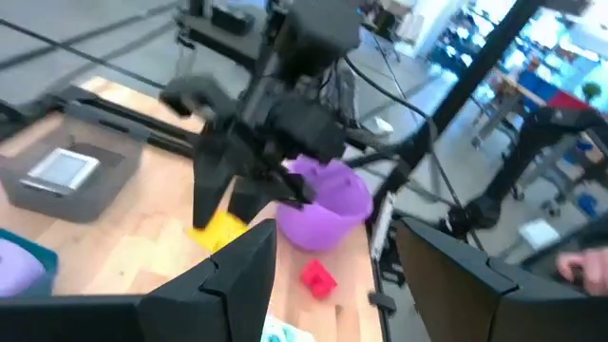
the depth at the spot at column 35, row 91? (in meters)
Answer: About 1.85 m.
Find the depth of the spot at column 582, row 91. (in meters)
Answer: About 3.53 m.
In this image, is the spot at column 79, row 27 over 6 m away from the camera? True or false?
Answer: False.
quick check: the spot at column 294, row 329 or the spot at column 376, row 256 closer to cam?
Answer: The spot at column 294, row 329.
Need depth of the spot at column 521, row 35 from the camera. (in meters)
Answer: About 0.51 m.
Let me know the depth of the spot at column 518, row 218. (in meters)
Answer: About 3.20 m.
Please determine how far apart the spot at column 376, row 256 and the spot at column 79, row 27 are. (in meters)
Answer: About 3.18 m.
